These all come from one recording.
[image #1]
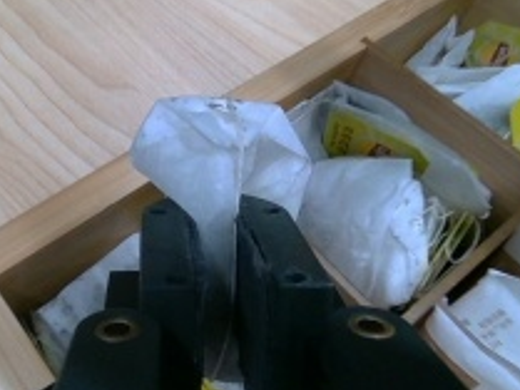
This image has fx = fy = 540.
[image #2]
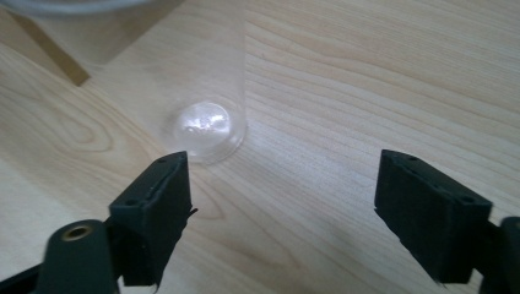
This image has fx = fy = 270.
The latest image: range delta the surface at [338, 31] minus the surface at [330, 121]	1.4 inches
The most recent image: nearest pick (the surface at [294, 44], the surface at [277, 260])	The surface at [277, 260]
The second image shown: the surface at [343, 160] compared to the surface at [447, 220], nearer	The surface at [447, 220]
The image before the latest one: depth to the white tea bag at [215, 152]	3.8 inches
